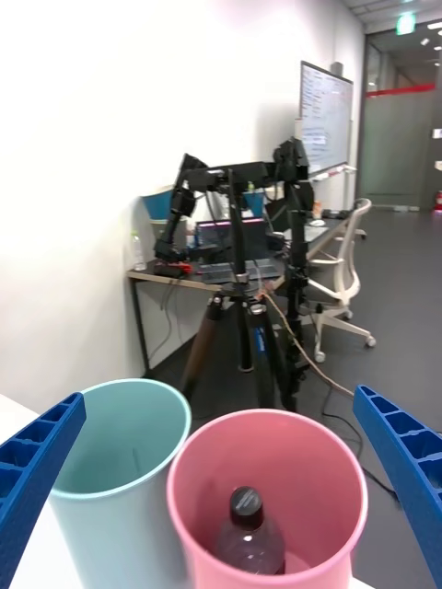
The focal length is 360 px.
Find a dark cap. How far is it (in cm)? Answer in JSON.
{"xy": [246, 508], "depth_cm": 31.8}
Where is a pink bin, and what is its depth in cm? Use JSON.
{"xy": [317, 493], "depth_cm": 36.5}
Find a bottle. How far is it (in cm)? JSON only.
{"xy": [248, 538], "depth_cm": 31.9}
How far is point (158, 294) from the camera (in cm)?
209.7
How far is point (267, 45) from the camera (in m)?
2.806
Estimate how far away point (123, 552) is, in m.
0.338
